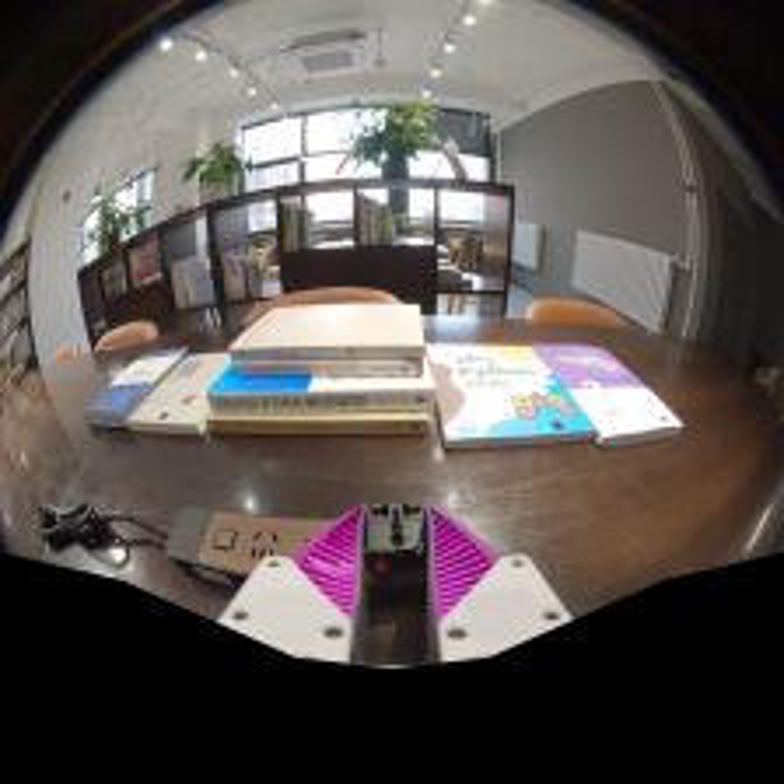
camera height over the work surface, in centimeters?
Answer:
22.2 cm
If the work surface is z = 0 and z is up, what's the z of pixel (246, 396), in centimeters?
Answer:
4.8 cm
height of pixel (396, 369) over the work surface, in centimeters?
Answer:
6.4 cm
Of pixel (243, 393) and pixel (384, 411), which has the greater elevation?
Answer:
Pixel (243, 393)
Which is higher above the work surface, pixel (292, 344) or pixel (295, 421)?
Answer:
Pixel (292, 344)
